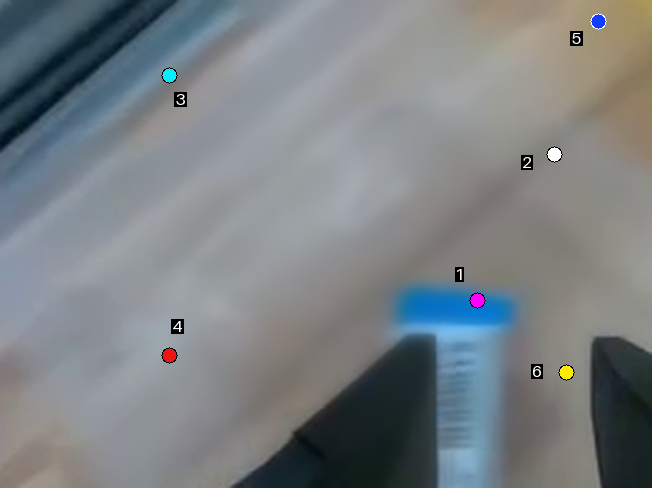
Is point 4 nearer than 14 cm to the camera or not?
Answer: no
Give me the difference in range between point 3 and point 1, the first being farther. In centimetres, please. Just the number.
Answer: 8.1
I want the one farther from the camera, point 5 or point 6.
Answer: point 5
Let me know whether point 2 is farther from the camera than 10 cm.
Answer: yes
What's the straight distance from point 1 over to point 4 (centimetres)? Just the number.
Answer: 10.4
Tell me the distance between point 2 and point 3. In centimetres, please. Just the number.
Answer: 15.1
